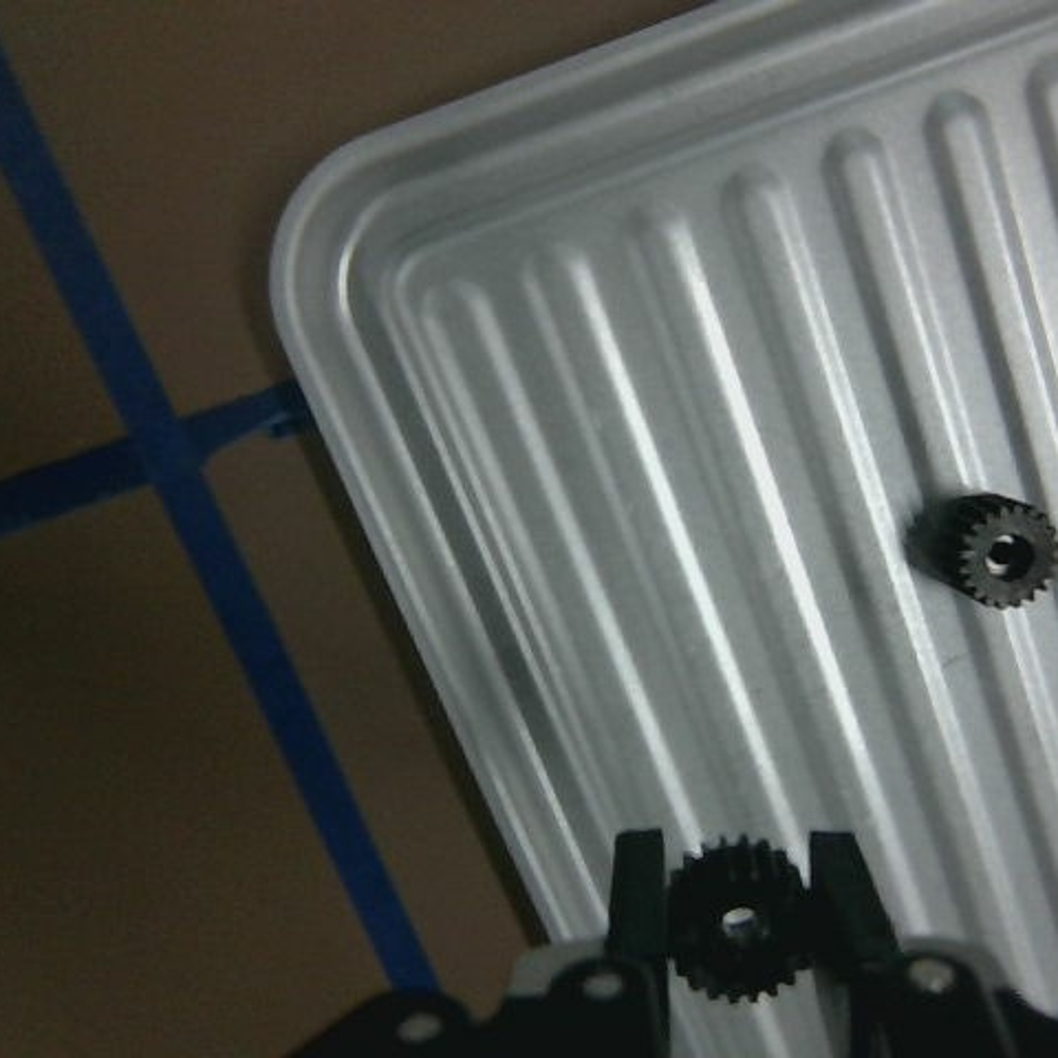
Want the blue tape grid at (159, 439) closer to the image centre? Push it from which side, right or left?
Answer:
left
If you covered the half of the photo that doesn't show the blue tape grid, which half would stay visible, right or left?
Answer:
left
